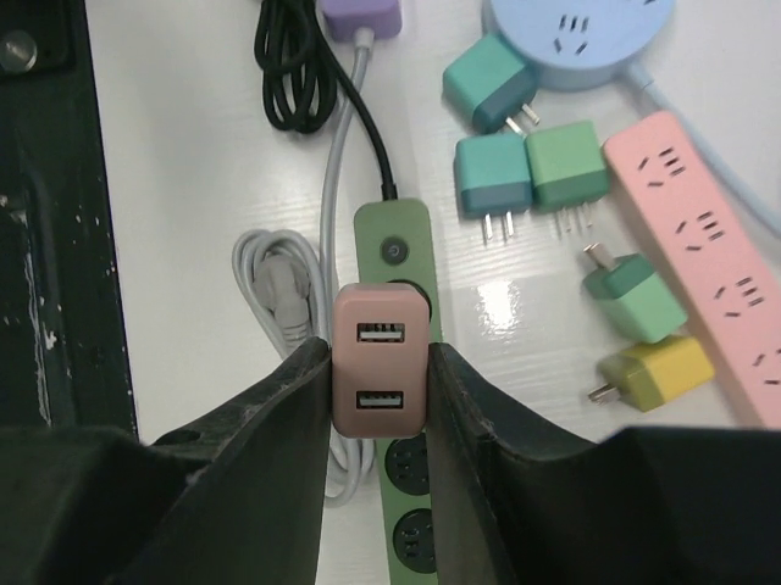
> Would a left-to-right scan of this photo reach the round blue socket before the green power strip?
No.
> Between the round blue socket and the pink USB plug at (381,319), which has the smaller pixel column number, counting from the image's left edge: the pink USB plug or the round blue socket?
The pink USB plug.
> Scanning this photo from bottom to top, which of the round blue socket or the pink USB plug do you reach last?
The round blue socket.
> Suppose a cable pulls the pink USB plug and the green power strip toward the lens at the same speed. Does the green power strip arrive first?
No.
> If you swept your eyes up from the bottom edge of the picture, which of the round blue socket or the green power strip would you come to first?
The green power strip.
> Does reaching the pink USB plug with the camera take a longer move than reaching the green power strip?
No.
